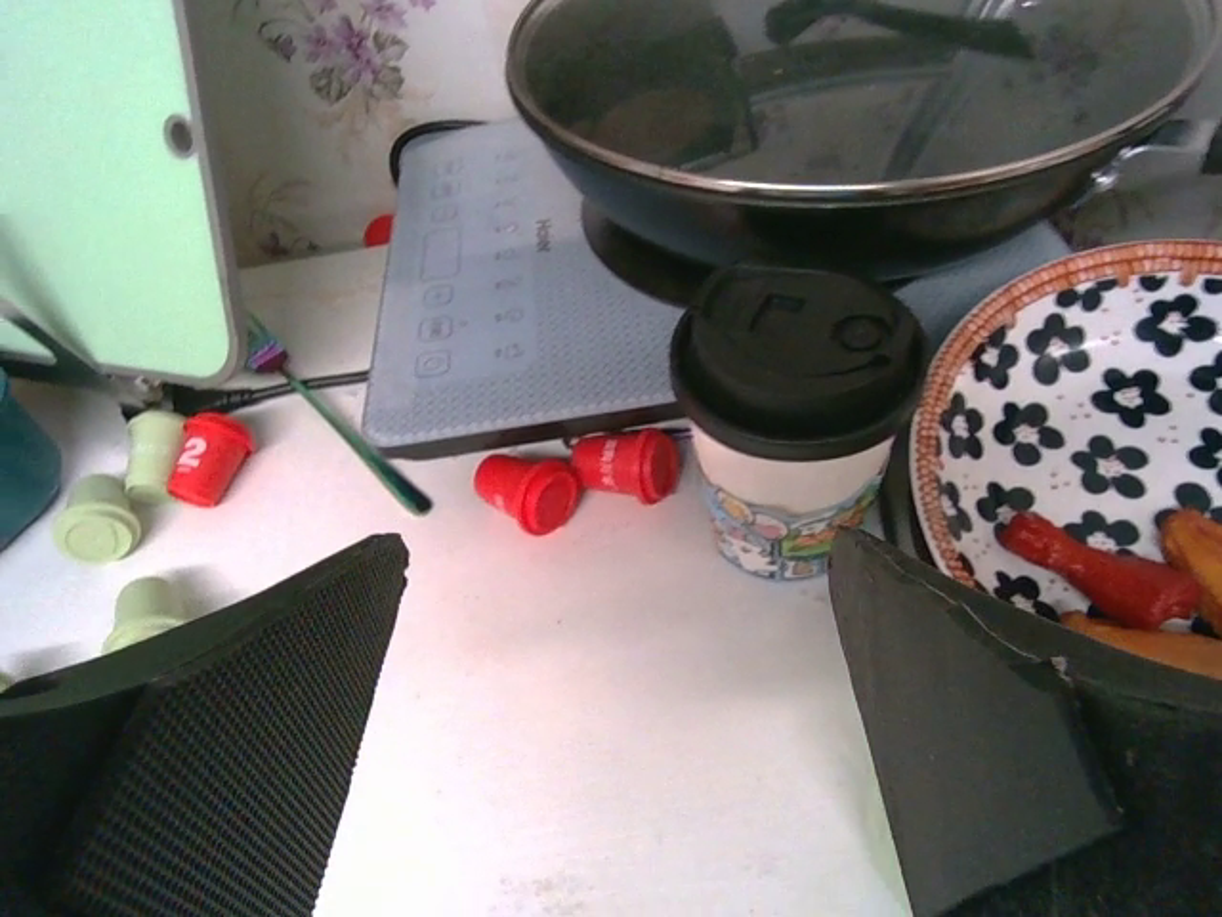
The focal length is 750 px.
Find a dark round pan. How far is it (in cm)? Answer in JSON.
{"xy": [860, 115], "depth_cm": 31.1}
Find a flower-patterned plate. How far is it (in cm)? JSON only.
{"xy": [993, 383], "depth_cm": 30.5}
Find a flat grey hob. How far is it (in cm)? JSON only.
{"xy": [516, 287], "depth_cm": 39.5}
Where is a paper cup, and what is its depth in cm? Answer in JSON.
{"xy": [793, 478], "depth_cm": 25.3}
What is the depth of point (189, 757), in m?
0.079
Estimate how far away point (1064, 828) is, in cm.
7.1
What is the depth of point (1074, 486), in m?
0.292
